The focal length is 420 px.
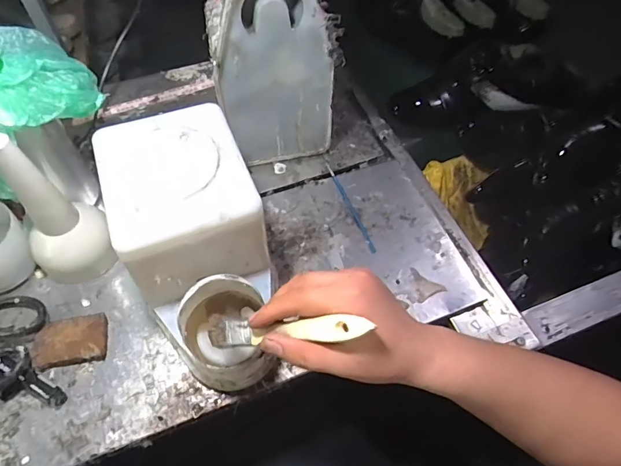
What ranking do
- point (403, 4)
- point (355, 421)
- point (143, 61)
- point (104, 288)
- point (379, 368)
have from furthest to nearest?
point (143, 61), point (403, 4), point (355, 421), point (104, 288), point (379, 368)

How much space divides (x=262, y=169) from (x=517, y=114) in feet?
1.27

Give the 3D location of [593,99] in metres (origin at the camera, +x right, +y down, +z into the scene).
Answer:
(0.429, -0.202, 0.640)

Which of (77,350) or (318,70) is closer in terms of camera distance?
(77,350)

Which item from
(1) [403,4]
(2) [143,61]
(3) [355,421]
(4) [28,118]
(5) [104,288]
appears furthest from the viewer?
(2) [143,61]

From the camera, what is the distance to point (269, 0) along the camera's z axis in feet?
1.38

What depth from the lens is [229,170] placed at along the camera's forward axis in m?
0.39

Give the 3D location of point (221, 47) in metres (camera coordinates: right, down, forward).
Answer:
(-0.095, -0.198, 0.451)

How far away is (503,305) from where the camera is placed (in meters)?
0.51

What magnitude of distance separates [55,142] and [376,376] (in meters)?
0.43

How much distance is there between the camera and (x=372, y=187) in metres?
0.59

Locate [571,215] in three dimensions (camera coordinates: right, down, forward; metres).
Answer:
(0.363, -0.025, 0.589)

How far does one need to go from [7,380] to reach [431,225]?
0.50m

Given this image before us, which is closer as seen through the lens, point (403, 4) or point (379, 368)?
point (379, 368)

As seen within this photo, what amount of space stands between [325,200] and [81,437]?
38.1 centimetres

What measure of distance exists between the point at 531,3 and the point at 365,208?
0.60 meters

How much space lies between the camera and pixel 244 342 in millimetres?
342

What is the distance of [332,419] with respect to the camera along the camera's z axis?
624 millimetres

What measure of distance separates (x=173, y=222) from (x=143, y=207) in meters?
0.03

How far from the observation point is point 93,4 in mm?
1254

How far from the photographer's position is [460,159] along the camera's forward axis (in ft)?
2.19

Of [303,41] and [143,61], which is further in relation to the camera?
[143,61]

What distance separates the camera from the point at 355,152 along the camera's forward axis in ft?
2.04
